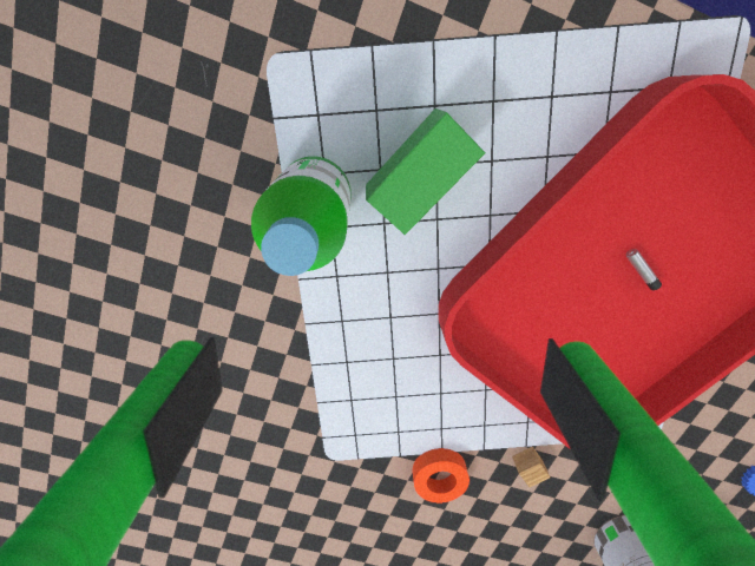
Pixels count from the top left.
Robot, how far are your fingertips from the block located at <422, 170>? Round it. Reply in plain English. Answer: Around 22 centimetres, I'd say.
side-to-side offset of the battery from fingertips
Round it. Reply in plain English. Answer: Looks like 23 centimetres to the right.
What's the hand-relative offset to the bottle? Round it. Reply in plain English. Answer: 4 centimetres to the left, 1 centimetre up and 14 centimetres forward, gripper frame.
